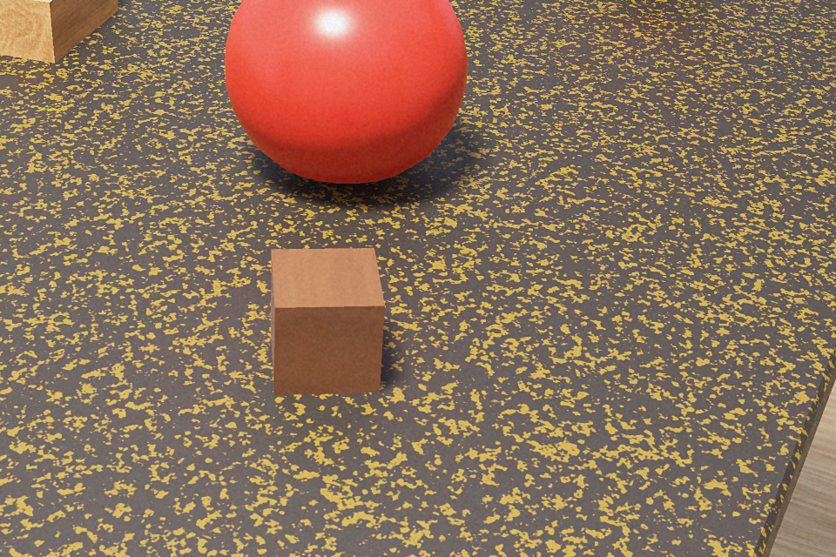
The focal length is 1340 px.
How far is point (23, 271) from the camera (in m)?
0.415
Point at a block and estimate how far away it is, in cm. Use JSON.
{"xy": [326, 321], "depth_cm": 36.0}
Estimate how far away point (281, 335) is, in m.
0.360
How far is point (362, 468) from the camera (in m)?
0.348
